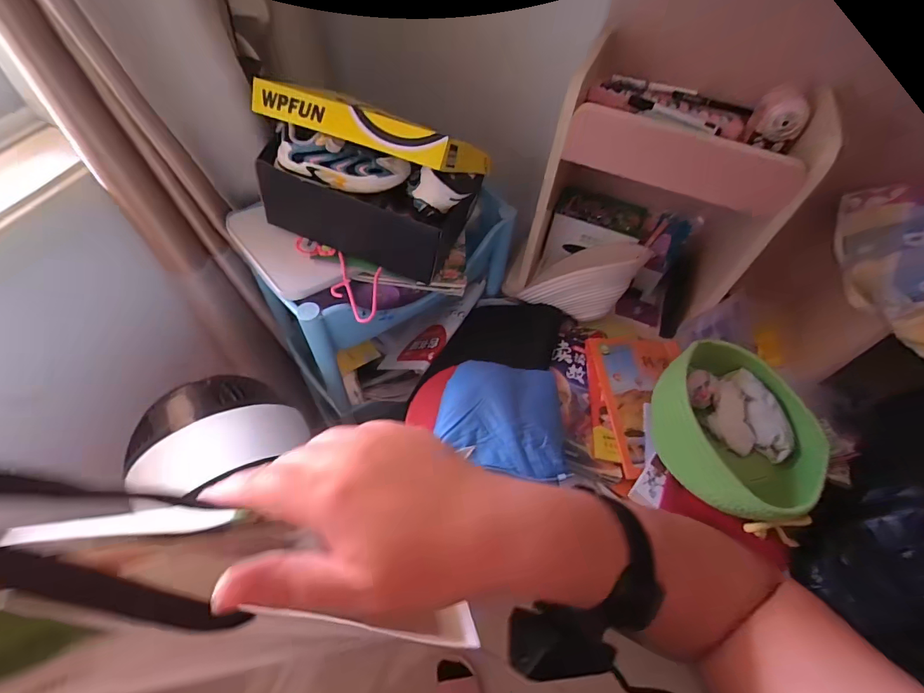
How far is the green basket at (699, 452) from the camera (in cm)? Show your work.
Endpoints: (664, 370), (814, 507)
True size ≈ 29.5 cm
Size in pixels = √((814 − 664)² + (507 − 370)²) = 203 px
Focal length ≈ 440 px
Distance = focal length × true size ÷ size in pixels = 440 × 29.5 ÷ 203 = 63.9 cm
